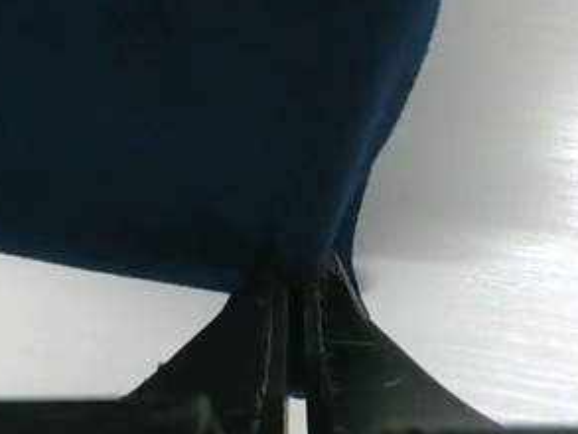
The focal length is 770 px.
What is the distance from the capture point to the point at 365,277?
0.507ft

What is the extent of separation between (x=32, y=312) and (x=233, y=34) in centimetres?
9.4

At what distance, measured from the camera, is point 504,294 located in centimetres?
14.9

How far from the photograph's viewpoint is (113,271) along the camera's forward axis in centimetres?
16.3

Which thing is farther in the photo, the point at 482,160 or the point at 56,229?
the point at 56,229

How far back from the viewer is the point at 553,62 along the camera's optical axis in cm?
12.3

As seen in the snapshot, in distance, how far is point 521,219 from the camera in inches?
5.50

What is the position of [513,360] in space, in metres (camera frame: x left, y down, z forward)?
(-0.045, 0.029, 0.157)

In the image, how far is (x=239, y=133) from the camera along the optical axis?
0.13 metres

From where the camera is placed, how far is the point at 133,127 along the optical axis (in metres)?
0.14

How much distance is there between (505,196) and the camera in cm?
13.8

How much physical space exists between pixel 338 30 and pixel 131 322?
3.50 inches

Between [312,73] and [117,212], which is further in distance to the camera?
[117,212]

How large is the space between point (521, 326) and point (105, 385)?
10.0cm

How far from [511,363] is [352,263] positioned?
1.53 inches

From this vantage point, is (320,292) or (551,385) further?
(551,385)

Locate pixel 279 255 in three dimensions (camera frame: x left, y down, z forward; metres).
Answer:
(0.002, 0.007, 0.140)

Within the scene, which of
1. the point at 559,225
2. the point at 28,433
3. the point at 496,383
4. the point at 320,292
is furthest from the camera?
the point at 496,383

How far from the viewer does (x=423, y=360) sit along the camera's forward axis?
162mm

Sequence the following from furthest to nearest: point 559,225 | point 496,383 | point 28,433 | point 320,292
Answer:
point 496,383 > point 559,225 > point 320,292 > point 28,433

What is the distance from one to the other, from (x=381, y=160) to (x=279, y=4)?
0.04 m

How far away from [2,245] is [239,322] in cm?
8.1

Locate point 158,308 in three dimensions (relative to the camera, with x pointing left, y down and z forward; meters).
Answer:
(0.029, 0.020, 0.173)
